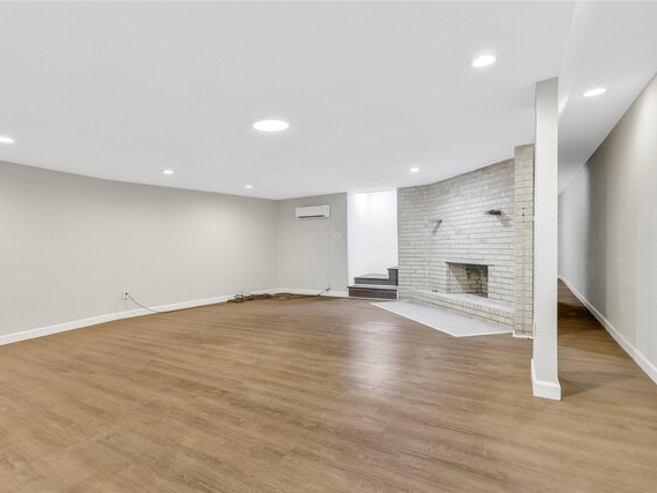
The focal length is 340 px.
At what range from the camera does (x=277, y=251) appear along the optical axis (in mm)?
8851

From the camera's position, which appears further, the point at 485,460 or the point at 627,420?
the point at 627,420

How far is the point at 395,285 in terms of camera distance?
757 centimetres

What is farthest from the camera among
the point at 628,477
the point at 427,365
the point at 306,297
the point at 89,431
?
the point at 306,297

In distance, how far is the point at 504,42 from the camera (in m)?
1.96

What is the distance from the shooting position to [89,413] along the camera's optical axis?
8.01 feet

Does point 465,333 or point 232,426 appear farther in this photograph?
point 465,333

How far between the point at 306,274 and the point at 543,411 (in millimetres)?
6376

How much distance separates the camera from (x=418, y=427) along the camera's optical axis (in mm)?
2234

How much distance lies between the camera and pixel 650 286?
294 centimetres

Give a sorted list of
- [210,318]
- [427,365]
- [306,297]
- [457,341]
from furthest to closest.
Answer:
[306,297] → [210,318] → [457,341] → [427,365]

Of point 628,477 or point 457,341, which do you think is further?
point 457,341

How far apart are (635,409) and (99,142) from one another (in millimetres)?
5261

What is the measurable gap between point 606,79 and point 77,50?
3.78 meters

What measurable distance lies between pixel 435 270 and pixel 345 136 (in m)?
3.92

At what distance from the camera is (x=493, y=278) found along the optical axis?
5.25 m

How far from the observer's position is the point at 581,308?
6.08 m

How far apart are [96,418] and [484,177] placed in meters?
5.58

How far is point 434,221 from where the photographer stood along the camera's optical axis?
663 centimetres

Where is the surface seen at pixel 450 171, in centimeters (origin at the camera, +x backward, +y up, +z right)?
(-564, 123, 199)

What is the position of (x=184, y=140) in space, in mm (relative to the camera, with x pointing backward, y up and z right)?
(-3608, 1142, -1555)

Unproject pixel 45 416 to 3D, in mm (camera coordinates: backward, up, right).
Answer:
(-2416, -1239, -2067)

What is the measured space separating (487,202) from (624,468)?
13.3 ft
